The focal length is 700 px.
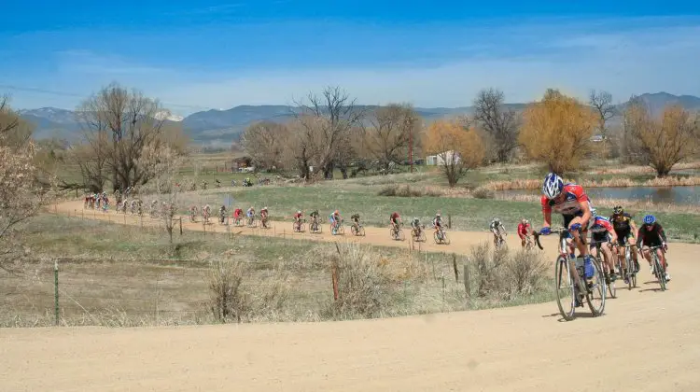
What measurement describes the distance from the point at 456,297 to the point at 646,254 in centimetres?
417

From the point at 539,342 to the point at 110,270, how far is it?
2346 centimetres

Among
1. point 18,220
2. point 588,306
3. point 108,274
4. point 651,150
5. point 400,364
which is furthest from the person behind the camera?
point 651,150

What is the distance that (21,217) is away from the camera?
21641 millimetres

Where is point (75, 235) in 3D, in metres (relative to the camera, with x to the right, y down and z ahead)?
(-15.28, 2.20, 38.69)

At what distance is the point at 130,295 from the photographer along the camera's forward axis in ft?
74.4

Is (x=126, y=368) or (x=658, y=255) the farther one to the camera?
(x=658, y=255)

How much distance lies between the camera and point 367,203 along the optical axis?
173ft

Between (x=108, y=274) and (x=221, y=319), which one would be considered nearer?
(x=221, y=319)

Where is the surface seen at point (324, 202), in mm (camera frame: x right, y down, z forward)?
(-2022, 478, 54844)

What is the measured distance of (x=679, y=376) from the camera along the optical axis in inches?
281

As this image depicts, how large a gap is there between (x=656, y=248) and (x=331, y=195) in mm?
46537

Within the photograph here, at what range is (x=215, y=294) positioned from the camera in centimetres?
1381

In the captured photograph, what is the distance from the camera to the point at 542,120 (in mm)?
70938

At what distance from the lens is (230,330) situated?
10.3 meters

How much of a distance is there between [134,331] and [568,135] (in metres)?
65.5

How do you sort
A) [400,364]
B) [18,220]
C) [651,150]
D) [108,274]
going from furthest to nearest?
[651,150], [108,274], [18,220], [400,364]

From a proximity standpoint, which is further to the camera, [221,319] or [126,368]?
[221,319]

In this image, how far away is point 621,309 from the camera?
1108 centimetres

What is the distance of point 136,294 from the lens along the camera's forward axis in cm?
2286

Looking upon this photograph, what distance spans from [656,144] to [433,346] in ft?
230

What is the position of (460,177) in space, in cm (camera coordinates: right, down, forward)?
(1186, -195, 7462)

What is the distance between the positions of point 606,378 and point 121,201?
52.2m
